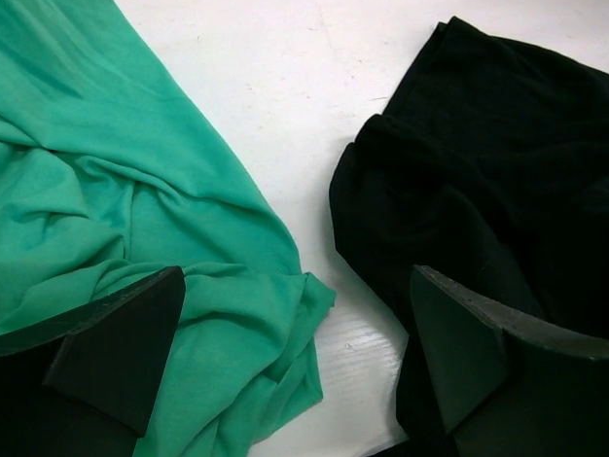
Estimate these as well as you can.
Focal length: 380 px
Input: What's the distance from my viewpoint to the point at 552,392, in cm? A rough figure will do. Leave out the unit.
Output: 6
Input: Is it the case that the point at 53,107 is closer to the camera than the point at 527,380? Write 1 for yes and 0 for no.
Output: 0
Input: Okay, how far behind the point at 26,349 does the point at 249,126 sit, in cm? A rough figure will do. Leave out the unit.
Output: 19
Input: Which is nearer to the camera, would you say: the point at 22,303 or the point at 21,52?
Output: point at 22,303
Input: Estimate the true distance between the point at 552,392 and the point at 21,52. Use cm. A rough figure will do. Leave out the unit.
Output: 30
